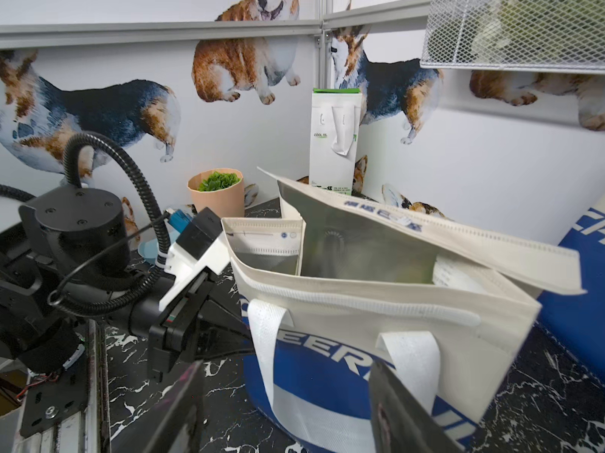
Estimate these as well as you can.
**Question:** Check whether the distance from the camera to the spot at pixel (48, 63) is below 7 inches.
[A] Yes
[B] No
**Answer:** [B]

**Question:** In this picture, how far from the camera is the spot at pixel (404, 133)?
[A] 115.5 inches
[B] 12.2 inches
[C] 25.8 inches
[D] 54.6 inches
**Answer:** [C]

**Question:** Quick check: how far is the spot at pixel (89, 40) from the spot at pixel (89, 262)?
[A] 42.6 inches
[B] 19.8 inches
**Answer:** [B]

**Question:** Depth reading at the spot at pixel (89, 40)?
[A] 6.2 inches
[B] 17.9 inches
[C] 30.5 inches
[D] 10.5 inches
**Answer:** [B]

**Question:** Need depth of the spot at pixel (70, 275) from the camera.
[A] 7.1 inches
[B] 15.4 inches
[C] 33.6 inches
[D] 73.2 inches
**Answer:** [A]

**Question:** what is distance between the spot at pixel (511, 78) and the spot at pixel (48, 63)
[A] 53.8 inches
[B] 20.2 inches
[C] 87.8 inches
[D] 33.0 inches
**Answer:** [D]

**Question:** What is the distance between the camera and the spot at pixel (511, 78)?
[A] 33.3 inches
[B] 10.2 inches
[C] 60.2 inches
[D] 18.4 inches
**Answer:** [D]

